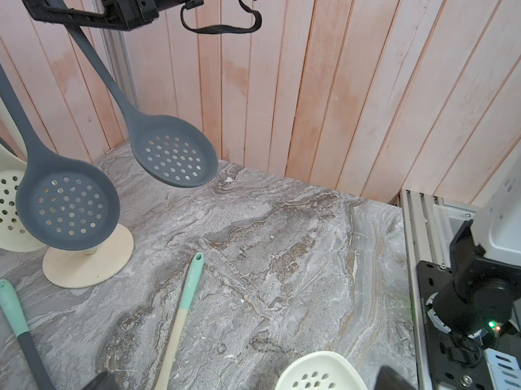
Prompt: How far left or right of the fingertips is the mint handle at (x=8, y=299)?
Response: left: 33.3 centimetres

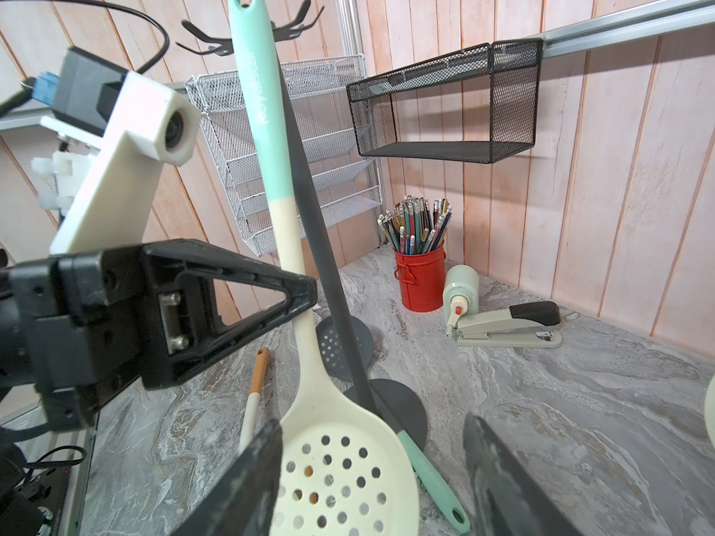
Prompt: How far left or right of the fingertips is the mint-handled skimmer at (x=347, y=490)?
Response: left: 1.6 centimetres

